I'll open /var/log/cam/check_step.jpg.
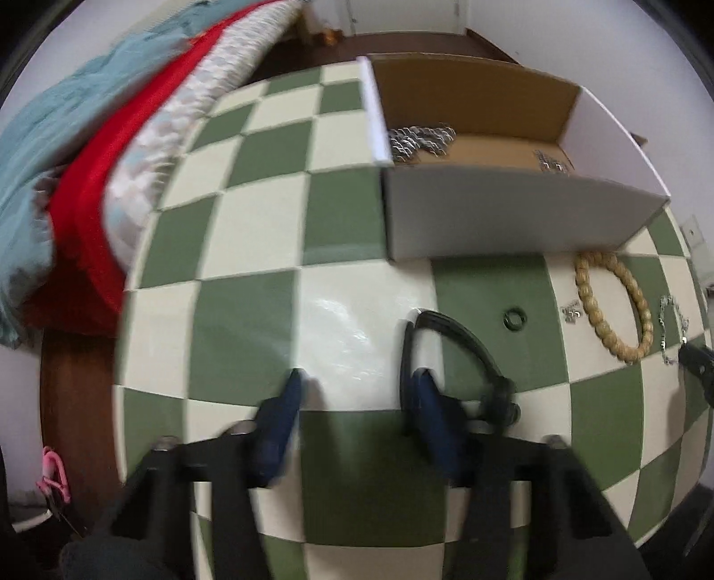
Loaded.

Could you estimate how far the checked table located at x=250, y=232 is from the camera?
About 6.7 inches from the camera.
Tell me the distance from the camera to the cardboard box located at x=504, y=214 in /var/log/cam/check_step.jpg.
4.2 inches, roughly.
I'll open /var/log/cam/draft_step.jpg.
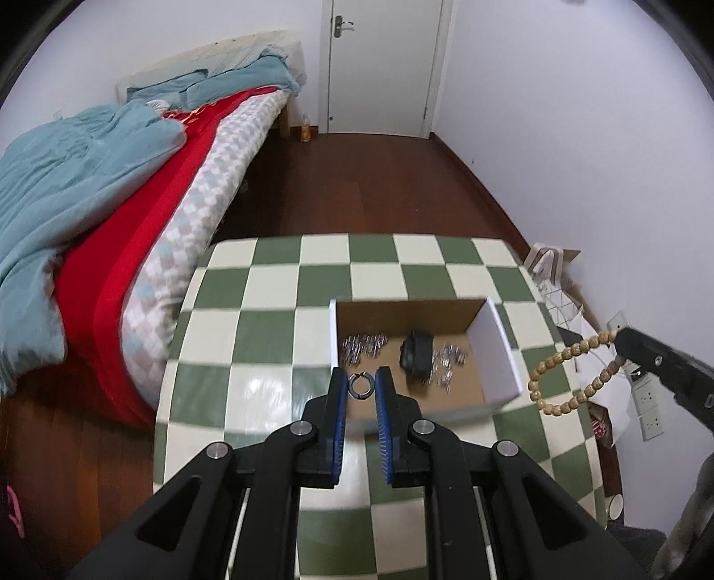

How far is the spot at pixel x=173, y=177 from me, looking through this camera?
Its depth is about 18.9 inches.
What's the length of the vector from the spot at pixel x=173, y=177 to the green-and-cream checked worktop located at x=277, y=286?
17.1 inches or so.
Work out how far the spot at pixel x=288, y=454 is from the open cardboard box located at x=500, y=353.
Roughly 10.2 inches.
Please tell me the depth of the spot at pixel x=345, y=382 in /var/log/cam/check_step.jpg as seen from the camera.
I'd say 5.2 inches.
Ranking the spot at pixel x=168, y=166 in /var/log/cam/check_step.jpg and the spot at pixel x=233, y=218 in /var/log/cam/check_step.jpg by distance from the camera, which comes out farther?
That would be the spot at pixel x=168, y=166 in /var/log/cam/check_step.jpg.
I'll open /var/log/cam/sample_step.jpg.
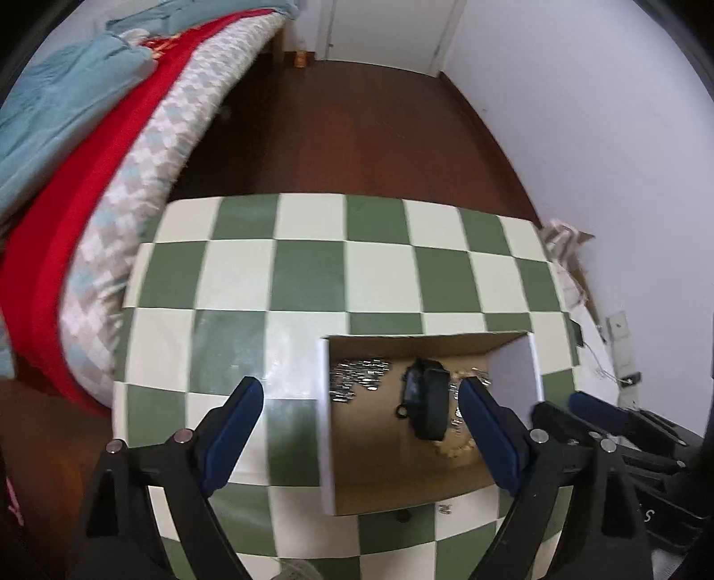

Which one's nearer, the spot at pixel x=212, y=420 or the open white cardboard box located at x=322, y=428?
The closer one is the spot at pixel x=212, y=420.
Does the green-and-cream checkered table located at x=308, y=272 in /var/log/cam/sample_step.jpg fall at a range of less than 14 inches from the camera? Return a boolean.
true
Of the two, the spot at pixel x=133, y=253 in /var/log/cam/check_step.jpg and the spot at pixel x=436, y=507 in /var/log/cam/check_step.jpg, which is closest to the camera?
The spot at pixel x=436, y=507 in /var/log/cam/check_step.jpg, I think.
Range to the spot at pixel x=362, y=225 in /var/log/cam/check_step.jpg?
Close to 6.3 inches.
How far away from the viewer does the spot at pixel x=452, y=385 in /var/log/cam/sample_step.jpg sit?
Maybe 9.6 inches.
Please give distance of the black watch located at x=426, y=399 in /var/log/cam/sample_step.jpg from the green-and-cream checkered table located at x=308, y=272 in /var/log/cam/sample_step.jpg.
Close to 6.3 inches.
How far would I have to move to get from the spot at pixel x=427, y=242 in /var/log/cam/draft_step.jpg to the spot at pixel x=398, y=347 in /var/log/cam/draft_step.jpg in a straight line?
Approximately 8.3 inches.
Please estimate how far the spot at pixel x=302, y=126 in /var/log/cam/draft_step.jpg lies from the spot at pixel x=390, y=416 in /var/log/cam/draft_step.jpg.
approx 87.2 inches
